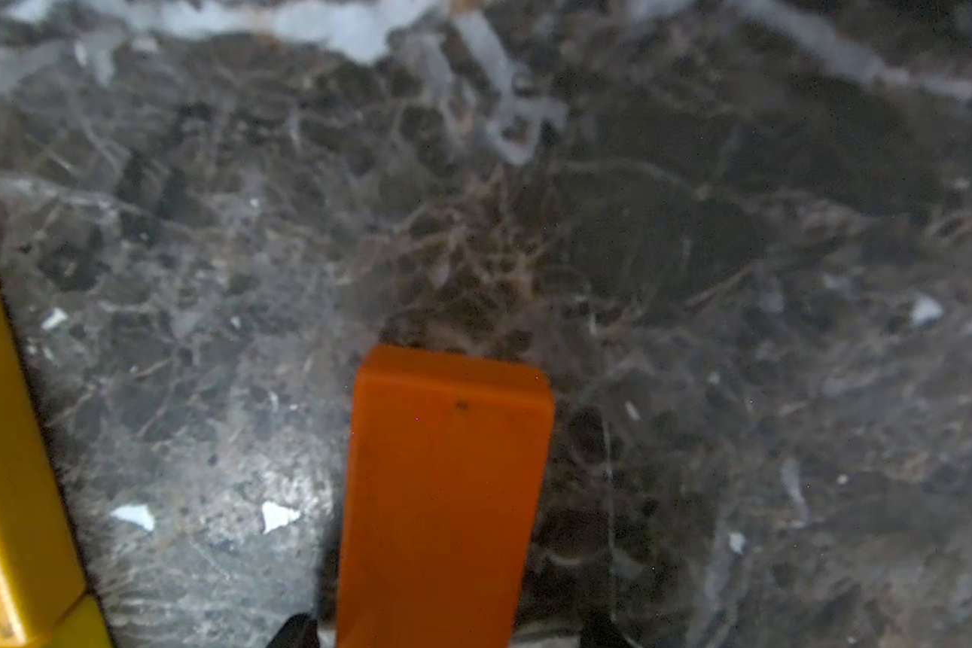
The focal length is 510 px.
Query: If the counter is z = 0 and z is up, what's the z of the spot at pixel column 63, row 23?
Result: 0.000 meters.
